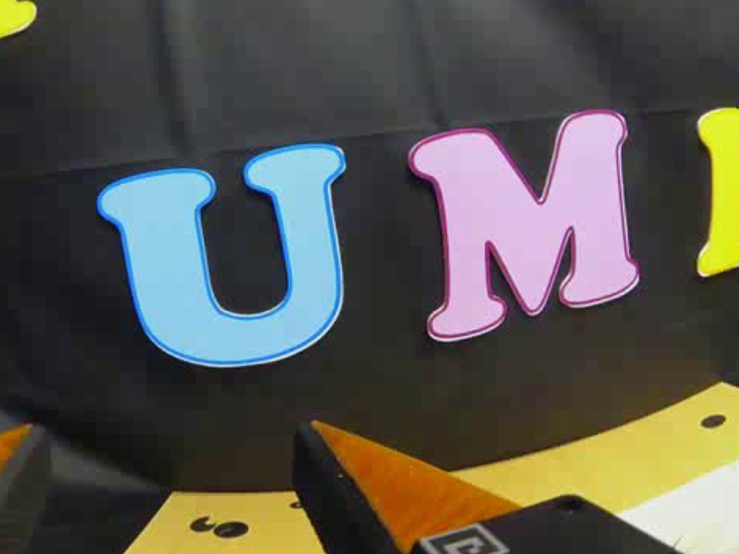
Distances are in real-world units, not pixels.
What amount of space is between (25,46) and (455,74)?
2.104ft

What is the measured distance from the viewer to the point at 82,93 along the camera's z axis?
1.875 feet

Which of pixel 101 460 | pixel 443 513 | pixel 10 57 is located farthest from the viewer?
pixel 101 460

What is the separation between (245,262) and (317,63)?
312 mm

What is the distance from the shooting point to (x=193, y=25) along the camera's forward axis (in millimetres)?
566

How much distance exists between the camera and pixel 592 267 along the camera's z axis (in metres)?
0.675

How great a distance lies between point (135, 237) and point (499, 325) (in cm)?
52.4

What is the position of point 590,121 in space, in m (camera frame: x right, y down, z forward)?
(0.333, -0.219, 0.638)

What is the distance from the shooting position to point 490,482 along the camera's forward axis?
0.798 m

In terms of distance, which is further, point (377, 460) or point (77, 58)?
point (77, 58)

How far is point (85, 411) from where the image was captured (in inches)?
26.65

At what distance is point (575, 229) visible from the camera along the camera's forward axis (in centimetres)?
66.6

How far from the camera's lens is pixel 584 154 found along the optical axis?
2.119 feet

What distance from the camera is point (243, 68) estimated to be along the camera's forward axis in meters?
0.585

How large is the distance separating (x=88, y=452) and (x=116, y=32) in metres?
0.795

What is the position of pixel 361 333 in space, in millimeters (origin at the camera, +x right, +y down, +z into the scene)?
(-8, 86, 686)

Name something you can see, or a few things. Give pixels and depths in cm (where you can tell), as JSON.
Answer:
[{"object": "yellow table", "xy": [265, 534], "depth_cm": 69.5}, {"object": "white cloth", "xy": [728, 510]}]

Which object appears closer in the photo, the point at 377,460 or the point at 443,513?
the point at 443,513
